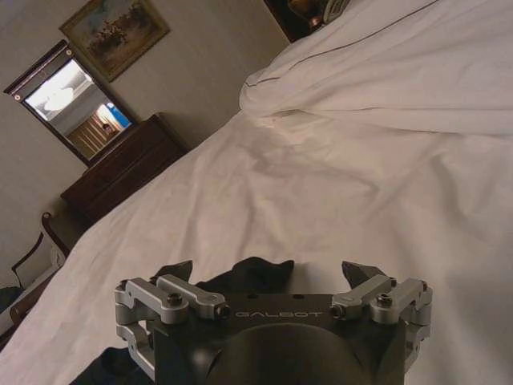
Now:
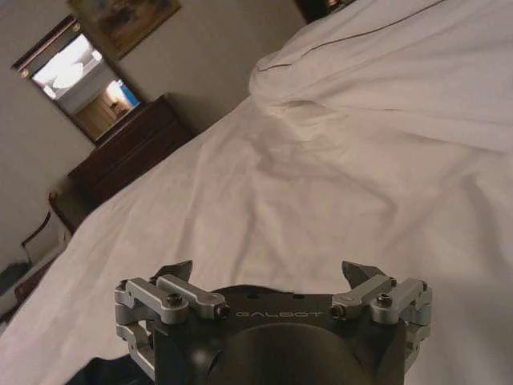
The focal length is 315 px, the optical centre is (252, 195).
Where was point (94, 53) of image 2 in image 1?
[85, 76]
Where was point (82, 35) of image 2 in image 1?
[73, 60]
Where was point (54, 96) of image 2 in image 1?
[45, 119]
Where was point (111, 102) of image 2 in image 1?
[102, 123]
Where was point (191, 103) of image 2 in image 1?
[182, 122]
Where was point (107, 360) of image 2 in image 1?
[120, 349]
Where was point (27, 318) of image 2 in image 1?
[31, 330]
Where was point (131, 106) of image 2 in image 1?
[123, 126]
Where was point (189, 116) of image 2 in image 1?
[180, 134]
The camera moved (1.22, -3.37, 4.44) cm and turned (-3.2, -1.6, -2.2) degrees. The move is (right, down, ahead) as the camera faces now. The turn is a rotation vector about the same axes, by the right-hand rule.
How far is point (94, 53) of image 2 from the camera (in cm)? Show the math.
In image 1: (85, 76)
Lens distortion: small
With the camera's turn undone = (85, 76) rotated by (3.2, 1.6, 2.2) degrees = (97, 51)
Parallax in x = 97 - 94 = 3 px, too small to triangulate
Estimated depth: about 287.6 cm
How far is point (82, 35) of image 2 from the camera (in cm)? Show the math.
In image 1: (73, 60)
Lens distortion: small
With the camera's turn undone = (73, 60) rotated by (3.2, 1.6, 2.2) degrees = (86, 34)
Parallax in x = 86 - 82 = 4 px, too small to triangulate
Estimated depth: about 281.0 cm
